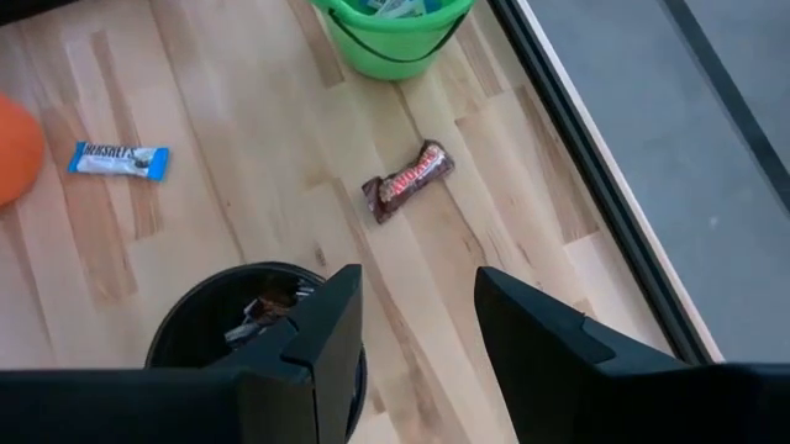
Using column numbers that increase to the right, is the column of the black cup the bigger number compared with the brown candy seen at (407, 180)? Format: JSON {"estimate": "no"}
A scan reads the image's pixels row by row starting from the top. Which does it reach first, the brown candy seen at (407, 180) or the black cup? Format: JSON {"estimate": "the brown candy"}
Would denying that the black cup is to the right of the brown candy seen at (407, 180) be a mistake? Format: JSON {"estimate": "no"}
